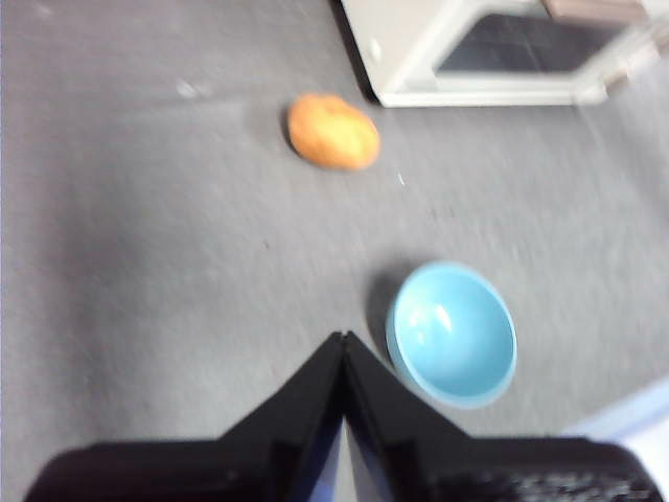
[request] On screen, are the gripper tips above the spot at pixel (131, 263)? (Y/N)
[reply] N.
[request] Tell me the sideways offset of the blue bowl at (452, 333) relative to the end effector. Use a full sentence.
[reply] Compared with the fingertips, the blue bowl at (452, 333) sits off to the side by 10.4 centimetres right.
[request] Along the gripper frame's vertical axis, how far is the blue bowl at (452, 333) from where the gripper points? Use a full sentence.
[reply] The up/down offset of the blue bowl at (452, 333) from the tool axis, in the end effector's frame, is 16.0 centimetres down.
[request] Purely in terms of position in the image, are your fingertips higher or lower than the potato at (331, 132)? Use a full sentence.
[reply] In the image, the fingertips appear lower than the potato at (331, 132).
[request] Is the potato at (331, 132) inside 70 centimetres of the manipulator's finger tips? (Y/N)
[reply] Y
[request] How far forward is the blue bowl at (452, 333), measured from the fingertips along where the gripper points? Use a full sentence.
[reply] The axial distance from the jaws to the blue bowl at (452, 333) is 29.2 centimetres.
